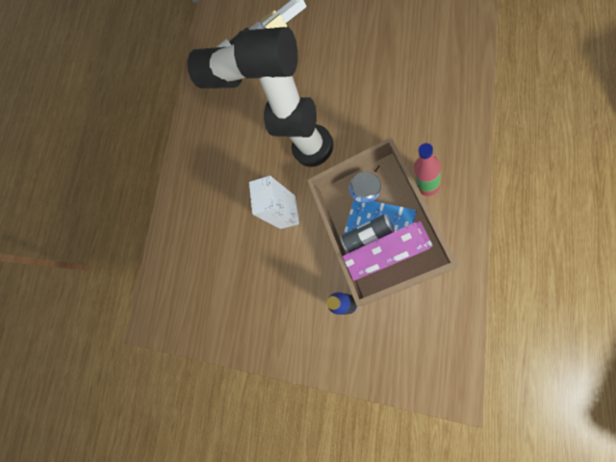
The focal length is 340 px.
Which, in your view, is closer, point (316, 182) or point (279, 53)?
point (279, 53)

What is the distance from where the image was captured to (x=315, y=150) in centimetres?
104.0

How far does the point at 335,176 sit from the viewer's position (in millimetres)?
1008

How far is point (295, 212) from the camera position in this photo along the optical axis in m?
1.053

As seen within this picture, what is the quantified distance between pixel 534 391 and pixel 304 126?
4.644 ft

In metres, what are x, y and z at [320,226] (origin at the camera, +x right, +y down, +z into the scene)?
(0.036, -0.013, 1.030)

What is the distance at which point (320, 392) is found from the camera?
1.702 m

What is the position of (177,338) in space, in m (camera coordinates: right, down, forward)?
(-0.425, 0.349, 1.120)

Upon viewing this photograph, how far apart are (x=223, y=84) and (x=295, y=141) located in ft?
0.780

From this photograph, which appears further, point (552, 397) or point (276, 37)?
point (552, 397)

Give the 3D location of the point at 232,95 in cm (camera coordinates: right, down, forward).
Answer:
(-27.7, -49.6, 126.3)

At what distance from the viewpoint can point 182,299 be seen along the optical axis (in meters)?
1.146

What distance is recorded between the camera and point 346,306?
0.840 m

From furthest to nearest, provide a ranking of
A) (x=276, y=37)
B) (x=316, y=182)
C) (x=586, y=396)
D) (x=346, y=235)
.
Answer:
(x=586, y=396) > (x=316, y=182) > (x=346, y=235) > (x=276, y=37)

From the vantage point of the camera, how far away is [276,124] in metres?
0.895

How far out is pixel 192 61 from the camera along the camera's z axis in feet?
2.956

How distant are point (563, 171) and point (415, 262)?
3.684 feet

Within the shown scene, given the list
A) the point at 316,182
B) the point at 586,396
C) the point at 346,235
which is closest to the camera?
the point at 346,235

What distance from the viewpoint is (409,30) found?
42.01 inches

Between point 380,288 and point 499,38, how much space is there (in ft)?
5.352

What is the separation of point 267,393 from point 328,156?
4.377ft

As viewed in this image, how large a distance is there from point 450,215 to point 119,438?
2278 millimetres
